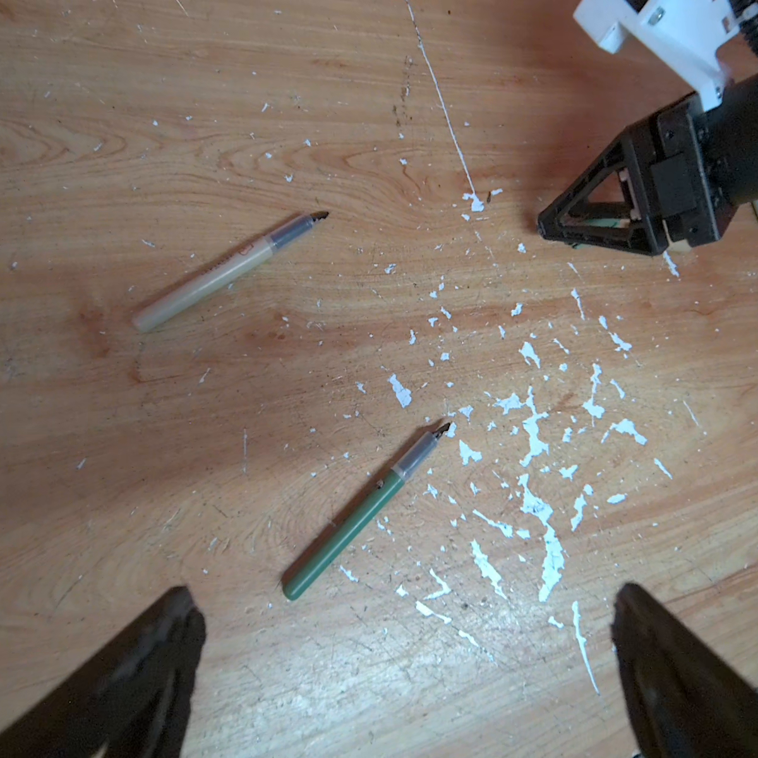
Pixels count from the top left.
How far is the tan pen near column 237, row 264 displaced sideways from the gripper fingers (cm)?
8.9 centimeters to the left, roughly.

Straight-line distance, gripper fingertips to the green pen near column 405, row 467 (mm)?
147 millimeters from the fingertips.

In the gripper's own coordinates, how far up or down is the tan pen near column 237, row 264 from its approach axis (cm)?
In the end effector's frame, the vertical correction needed to align with the tan pen near column 237, row 264 is 2.9 centimeters up.

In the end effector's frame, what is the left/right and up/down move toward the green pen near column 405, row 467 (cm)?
It's 0.4 centimeters to the right and 6.9 centimeters down.

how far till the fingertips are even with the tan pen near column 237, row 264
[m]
0.171 meters or so.

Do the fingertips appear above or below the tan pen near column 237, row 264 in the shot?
The fingertips appear below the tan pen near column 237, row 264 in the shot.

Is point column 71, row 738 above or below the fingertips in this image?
In the image, point column 71, row 738 is below the fingertips.

